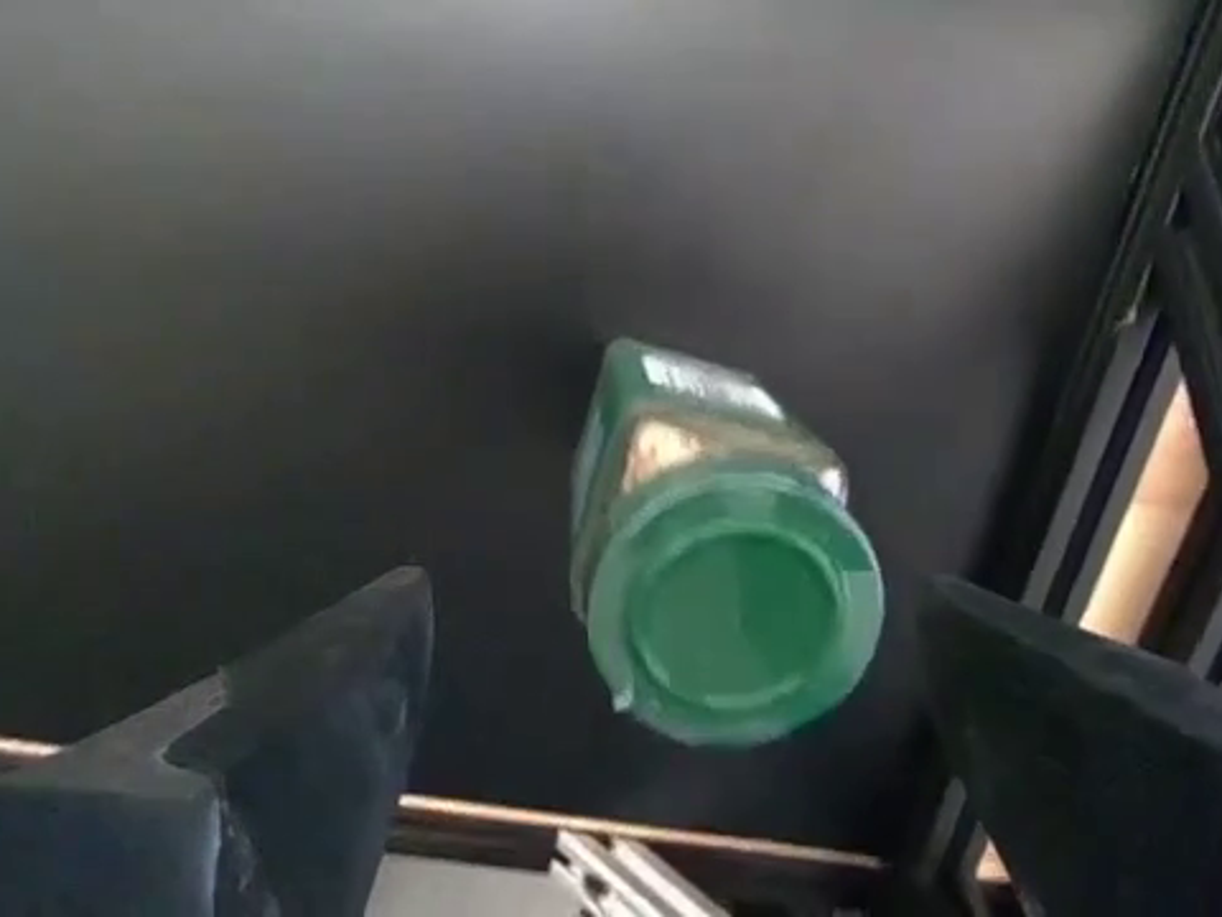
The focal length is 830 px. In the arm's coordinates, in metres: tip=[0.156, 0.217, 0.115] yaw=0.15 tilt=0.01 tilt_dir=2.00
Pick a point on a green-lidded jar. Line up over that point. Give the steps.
Green-lidded jar: at (721, 574)
Where the gripper would land: (669, 545)
Offset right in the image ≈ 0.008 m
Offset up in the image ≈ -0.005 m
Image right, in the arm's axes = (cos(yaw), sin(yaw)) = (cos(0.15), sin(0.15)) = (0.989, 0.149)
Image up, in the arm's axes = (-sin(yaw), cos(yaw)) = (-0.149, 0.989)
Move = offset right * image right + offset up * image up = 0.008 * (0.989, 0.149) + (-0.005) * (-0.149, 0.989) = (0.009, -0.004) m
Goal = tip + move = (0.156, 0.217) + (0.009, -0.004) = (0.165, 0.213) m
Distance to move = sqrt(0.009^2 + (-0.004)^2) = 0.010 m
Already lined up (within 0.02 m)? 0.010 < 0.02, so yes
